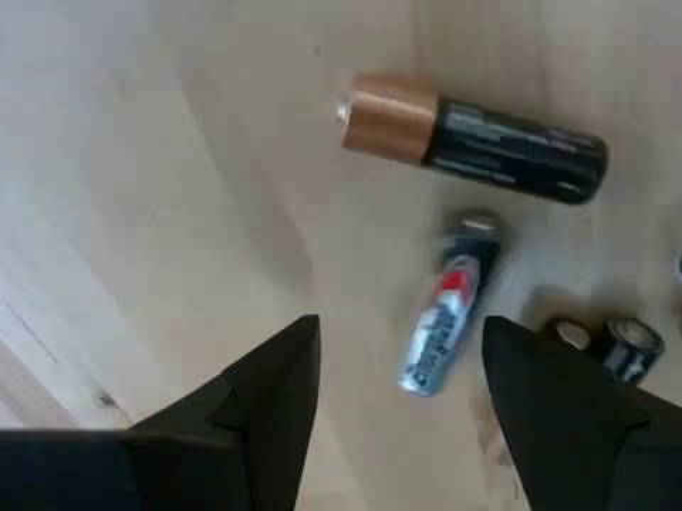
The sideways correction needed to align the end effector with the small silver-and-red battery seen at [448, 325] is 0.9 centimeters right.
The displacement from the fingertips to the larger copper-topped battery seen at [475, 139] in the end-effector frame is 0.9 centimeters right, 4.7 centimeters up and 1.2 centimeters back.
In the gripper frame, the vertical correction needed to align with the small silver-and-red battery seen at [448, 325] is 0.3 centimeters up.
